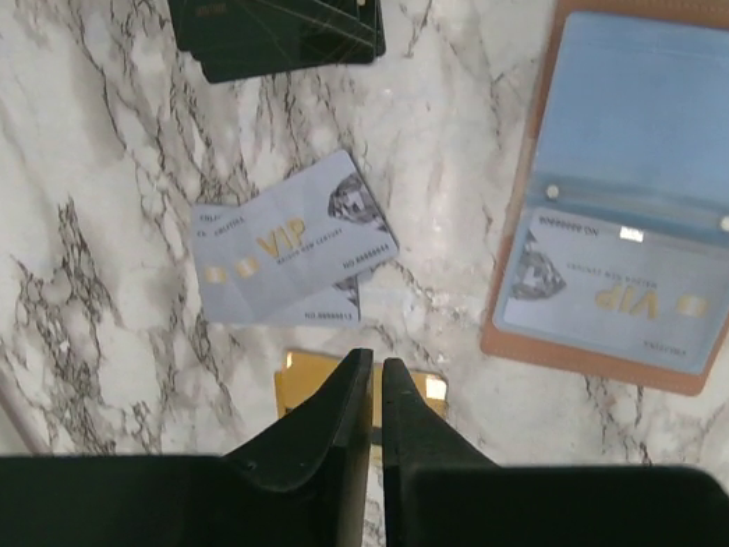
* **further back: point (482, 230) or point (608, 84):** point (482, 230)
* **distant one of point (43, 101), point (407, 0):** point (43, 101)
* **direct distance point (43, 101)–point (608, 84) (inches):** 10.4
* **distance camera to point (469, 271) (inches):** 10.0
